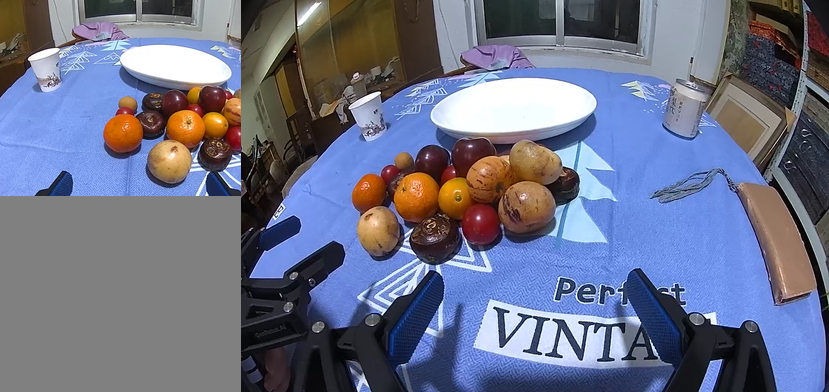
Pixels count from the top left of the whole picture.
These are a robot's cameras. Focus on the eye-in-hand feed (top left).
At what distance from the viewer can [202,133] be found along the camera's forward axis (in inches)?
6.69

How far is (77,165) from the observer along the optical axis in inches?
6.87

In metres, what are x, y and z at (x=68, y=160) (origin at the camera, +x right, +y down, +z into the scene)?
(-0.065, 0.074, 0.183)

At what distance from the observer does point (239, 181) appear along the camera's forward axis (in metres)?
0.129

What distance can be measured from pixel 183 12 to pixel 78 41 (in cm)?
102.0

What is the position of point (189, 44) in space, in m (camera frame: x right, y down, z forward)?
(0.270, -0.229, 0.597)

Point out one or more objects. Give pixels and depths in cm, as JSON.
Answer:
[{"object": "white oval plate", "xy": [175, 67], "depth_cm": 38.3}]

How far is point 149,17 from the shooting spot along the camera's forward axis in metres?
1.417

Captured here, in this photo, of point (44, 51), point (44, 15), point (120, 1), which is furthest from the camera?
point (120, 1)

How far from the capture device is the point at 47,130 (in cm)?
23.1

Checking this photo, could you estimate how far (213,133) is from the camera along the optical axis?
0.175m

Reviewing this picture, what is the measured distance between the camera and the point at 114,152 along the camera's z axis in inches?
7.45

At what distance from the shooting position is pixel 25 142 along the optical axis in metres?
0.211

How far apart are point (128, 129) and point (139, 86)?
16.0cm

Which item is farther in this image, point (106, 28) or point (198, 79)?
point (106, 28)

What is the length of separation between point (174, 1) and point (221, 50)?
109.4 cm

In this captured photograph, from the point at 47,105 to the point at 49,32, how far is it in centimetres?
130.1

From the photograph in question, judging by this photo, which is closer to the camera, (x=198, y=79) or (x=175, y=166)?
(x=175, y=166)
